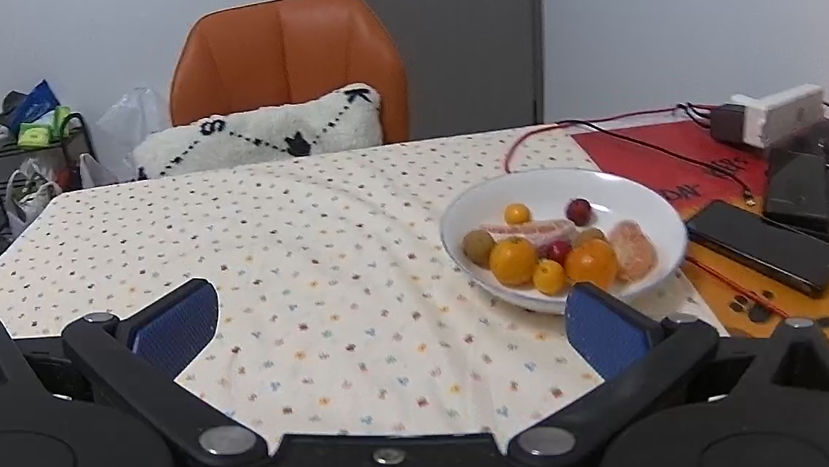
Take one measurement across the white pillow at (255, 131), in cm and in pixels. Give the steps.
Real span ≈ 47.6 cm
Edge pixels: (134, 149), (378, 113)
Span in pixels = √((378 − 134)² + (149 − 113)²) = 247 px
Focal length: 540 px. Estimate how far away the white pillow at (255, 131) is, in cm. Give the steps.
Depth = focal length × real span / span in pixels = 540 × 47.6 / 247 = 104.1 cm
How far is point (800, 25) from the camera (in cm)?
72.1
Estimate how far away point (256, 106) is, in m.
1.099
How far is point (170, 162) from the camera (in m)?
0.935
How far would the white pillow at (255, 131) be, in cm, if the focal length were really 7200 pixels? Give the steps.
Depth = focal length × real span / span in pixels = 7200 × 47.6 / 247 = 1387.5 cm
